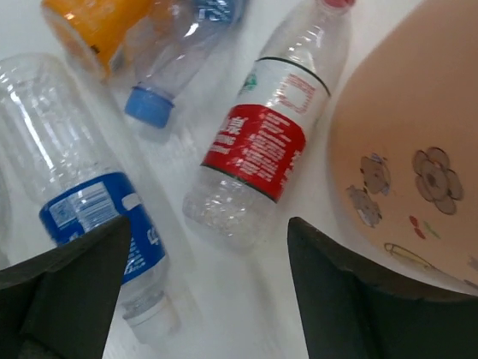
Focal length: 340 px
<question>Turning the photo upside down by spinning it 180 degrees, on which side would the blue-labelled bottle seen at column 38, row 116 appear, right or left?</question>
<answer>right</answer>
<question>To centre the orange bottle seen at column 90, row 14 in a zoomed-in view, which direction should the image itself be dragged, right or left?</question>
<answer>right</answer>
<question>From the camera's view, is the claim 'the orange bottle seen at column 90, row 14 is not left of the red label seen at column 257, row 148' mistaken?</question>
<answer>yes</answer>
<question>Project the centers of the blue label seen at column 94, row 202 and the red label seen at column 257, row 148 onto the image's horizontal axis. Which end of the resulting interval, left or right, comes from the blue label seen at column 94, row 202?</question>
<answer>left</answer>
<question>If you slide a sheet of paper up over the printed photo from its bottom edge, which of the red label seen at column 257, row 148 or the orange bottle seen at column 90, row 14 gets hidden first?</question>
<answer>the red label</answer>
